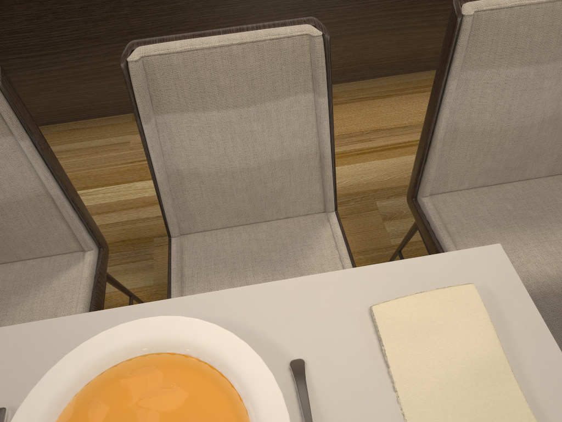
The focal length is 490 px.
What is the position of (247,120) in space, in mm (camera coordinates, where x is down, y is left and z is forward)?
(-134, 64, 934)

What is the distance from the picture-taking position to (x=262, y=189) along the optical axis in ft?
3.48

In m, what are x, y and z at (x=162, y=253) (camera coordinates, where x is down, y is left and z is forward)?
(0.21, 0.40, 1.66)

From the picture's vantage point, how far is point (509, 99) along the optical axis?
995 millimetres

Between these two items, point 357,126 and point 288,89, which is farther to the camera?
point 357,126

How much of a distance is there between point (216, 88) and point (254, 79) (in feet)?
0.23

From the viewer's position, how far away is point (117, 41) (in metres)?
1.91

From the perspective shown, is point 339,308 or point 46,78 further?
point 46,78

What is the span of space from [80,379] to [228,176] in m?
0.52

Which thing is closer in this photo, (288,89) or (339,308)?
(339,308)

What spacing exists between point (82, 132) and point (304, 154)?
1421 millimetres

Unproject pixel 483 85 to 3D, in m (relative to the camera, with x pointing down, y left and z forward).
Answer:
(-0.21, -0.41, 0.97)

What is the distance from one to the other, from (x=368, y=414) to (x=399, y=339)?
10 centimetres

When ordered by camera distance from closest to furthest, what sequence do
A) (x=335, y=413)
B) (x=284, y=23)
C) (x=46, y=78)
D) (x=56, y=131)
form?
(x=335, y=413) → (x=284, y=23) → (x=46, y=78) → (x=56, y=131)

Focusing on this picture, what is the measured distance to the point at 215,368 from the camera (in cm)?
59

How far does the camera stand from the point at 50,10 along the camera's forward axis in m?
1.78

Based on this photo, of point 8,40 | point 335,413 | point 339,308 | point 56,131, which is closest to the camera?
point 335,413

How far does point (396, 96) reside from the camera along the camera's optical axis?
215cm

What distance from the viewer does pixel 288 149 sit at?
101 cm

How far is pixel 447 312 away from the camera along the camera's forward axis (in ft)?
2.01

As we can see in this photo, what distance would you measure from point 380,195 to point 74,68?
1.32m

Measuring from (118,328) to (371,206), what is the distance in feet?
4.11

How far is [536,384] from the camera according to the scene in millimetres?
572
